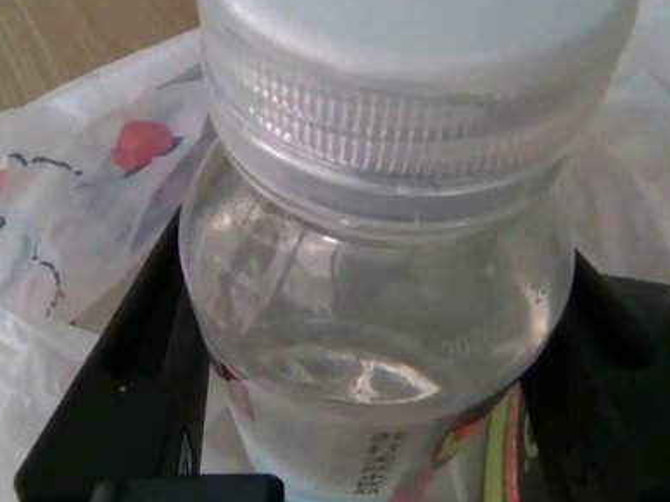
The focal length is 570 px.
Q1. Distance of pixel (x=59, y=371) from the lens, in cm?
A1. Its depth is about 14cm.

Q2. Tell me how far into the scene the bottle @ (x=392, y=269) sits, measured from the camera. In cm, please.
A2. I'd say 7cm.

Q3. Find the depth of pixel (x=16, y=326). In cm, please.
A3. 15cm or so.

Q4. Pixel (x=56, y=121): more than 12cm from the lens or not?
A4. yep

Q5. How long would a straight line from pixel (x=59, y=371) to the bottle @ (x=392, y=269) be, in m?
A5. approx 0.11m

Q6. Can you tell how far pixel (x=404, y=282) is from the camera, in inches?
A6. That's 3in.

